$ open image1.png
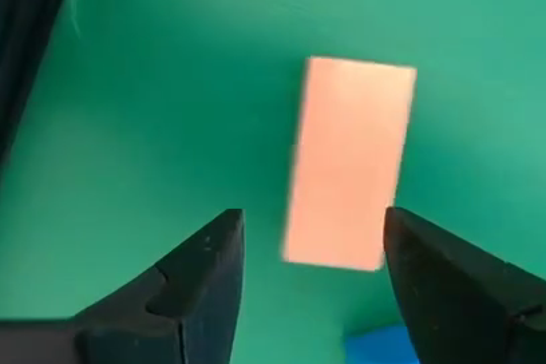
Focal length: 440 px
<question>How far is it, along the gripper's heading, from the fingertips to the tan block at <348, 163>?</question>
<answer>14 millimeters.</answer>
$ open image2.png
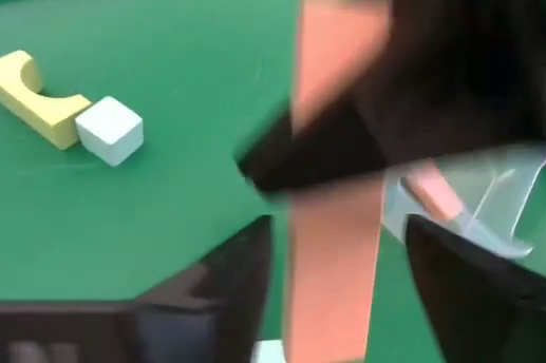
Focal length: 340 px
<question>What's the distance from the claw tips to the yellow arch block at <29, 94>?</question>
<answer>220 millimeters.</answer>
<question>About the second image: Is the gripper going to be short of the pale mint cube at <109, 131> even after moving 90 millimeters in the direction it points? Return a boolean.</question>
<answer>True</answer>
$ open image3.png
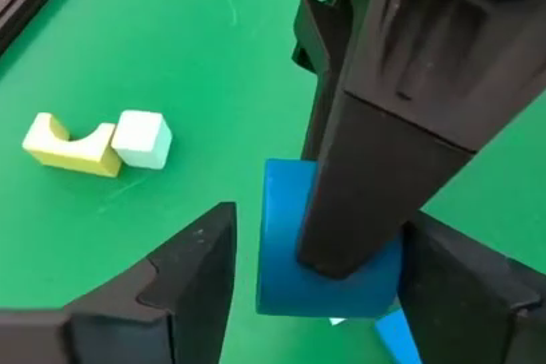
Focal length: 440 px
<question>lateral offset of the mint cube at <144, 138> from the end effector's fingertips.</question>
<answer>Left by 96 millimeters.</answer>
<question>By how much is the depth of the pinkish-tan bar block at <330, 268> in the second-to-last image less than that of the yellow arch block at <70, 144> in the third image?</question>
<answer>174 millimeters.</answer>
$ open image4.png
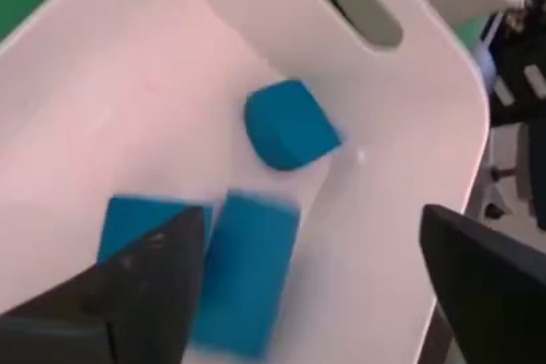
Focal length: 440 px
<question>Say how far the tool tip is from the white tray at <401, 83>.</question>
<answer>86 millimeters.</answer>
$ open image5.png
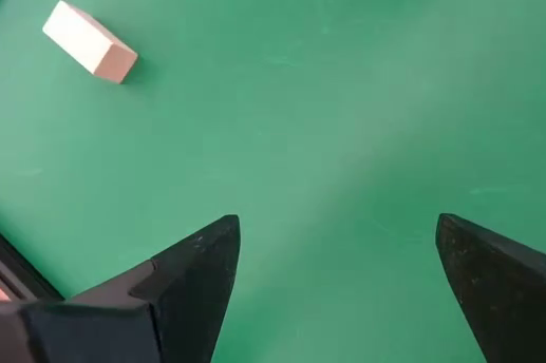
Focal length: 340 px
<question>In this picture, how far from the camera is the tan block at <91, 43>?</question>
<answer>253 millimeters.</answer>
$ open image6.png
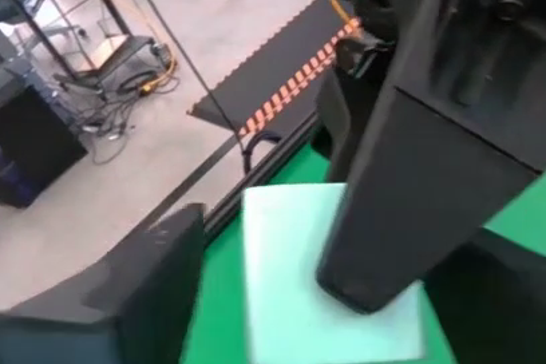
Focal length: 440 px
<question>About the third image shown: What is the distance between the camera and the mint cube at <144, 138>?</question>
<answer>290 millimeters.</answer>
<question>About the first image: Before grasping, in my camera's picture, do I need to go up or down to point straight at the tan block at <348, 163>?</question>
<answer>Up.</answer>
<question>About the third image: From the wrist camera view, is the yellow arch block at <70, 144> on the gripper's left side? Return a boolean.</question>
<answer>True</answer>
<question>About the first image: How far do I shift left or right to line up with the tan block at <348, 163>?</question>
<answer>Right by 11 millimeters.</answer>
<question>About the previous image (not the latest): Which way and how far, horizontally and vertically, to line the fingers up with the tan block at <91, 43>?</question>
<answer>Left by 172 millimeters, up by 62 millimeters.</answer>
